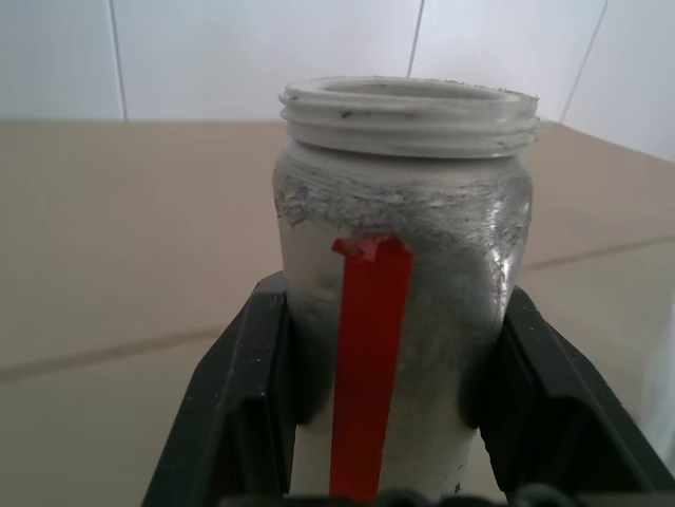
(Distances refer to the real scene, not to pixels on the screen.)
The direct distance between the point at [114, 110] and the point at [483, 224] works out to 55 centimetres.
Seen from the camera, the point at [136, 25] lies at a depth of 46 centimetres.
The distance from the camera to the point at [483, 224] is 6 centimetres.
Of the point at [282, 202] and the point at [114, 110], the shallower in depth is the point at [282, 202].
The camera is separated from the point at [403, 49] by 63 centimetres.
The distance from the camera to the point at [355, 447] is 7 centimetres.
